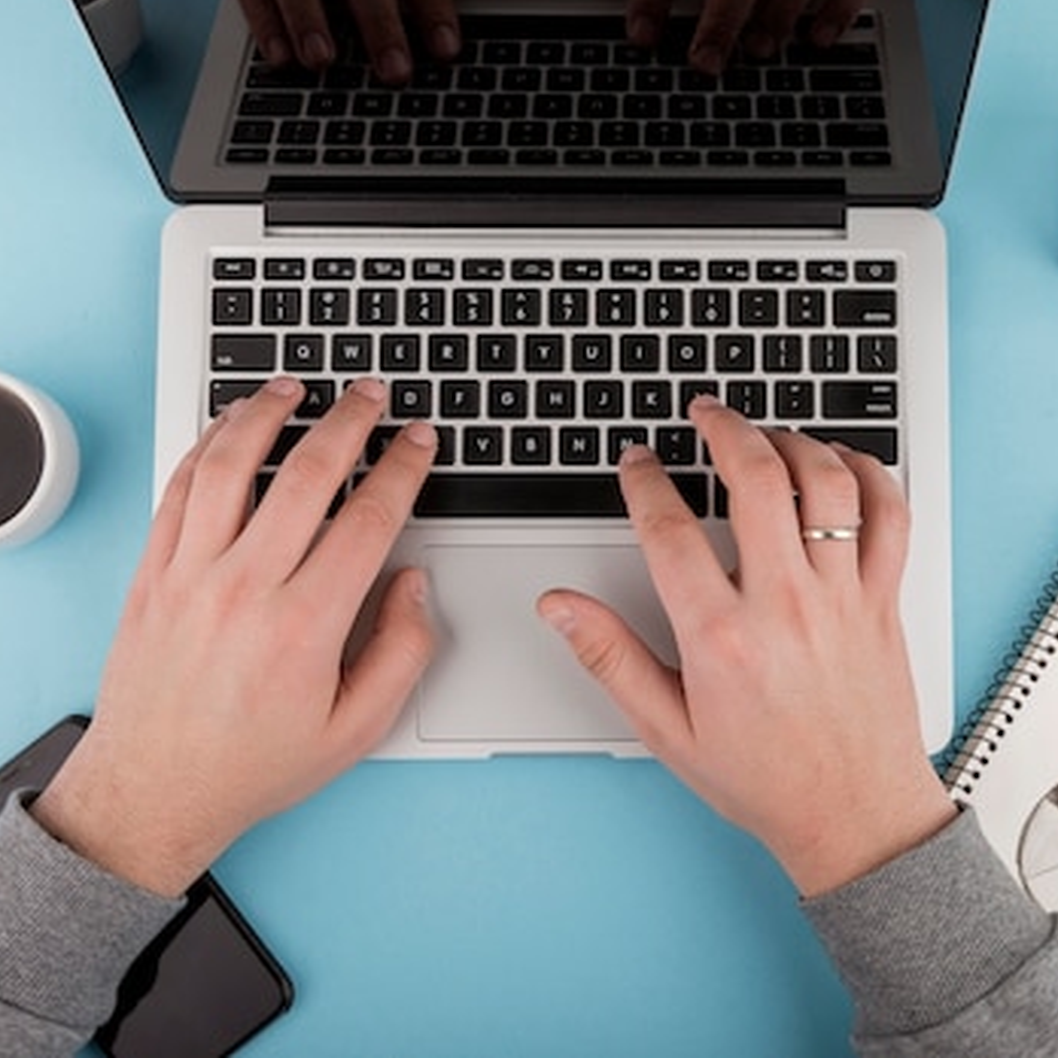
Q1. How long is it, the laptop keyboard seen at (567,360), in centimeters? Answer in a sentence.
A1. The longest measurement of the laptop keyboard seen at (567,360) is around 27.0 centimeters.

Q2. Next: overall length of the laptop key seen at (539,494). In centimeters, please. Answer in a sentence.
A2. The real-world length of the laptop key seen at (539,494) comes to approximately 11.4 centimeters.

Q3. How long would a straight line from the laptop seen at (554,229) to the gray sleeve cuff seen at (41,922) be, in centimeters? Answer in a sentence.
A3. The segment joining the laptop seen at (554,229) and the gray sleeve cuff seen at (41,922) has a length of 31.9 centimeters.

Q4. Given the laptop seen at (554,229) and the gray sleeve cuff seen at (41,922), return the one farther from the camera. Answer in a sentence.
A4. Looking at the laptop seen at (554,229) and the gray sleeve cuff seen at (41,922), the one further back is the laptop.

